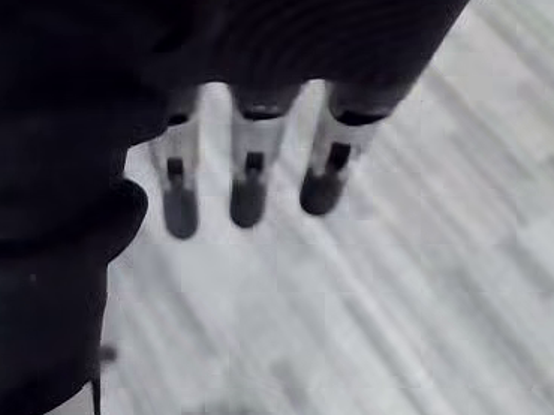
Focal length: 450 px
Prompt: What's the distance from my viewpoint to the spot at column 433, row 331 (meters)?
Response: 0.557 meters

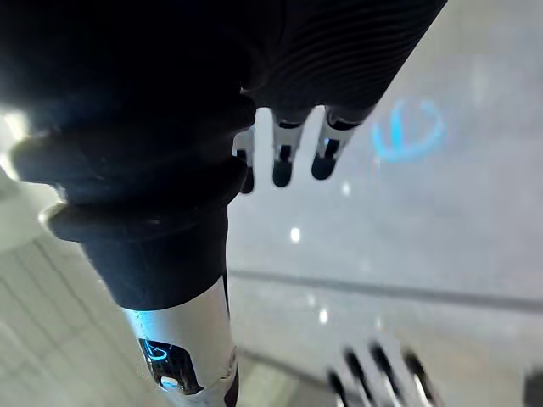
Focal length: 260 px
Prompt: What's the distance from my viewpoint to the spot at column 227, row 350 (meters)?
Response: 0.100 meters

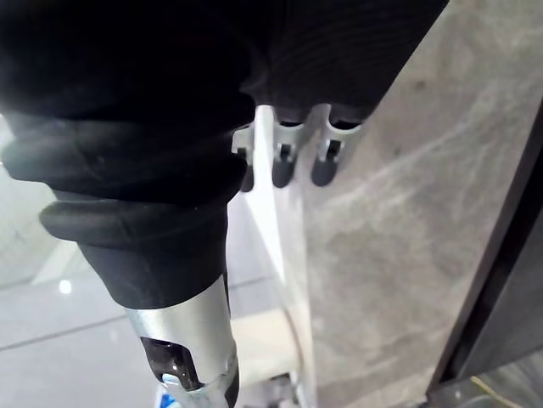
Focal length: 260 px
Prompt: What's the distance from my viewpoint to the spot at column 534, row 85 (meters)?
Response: 0.164 meters

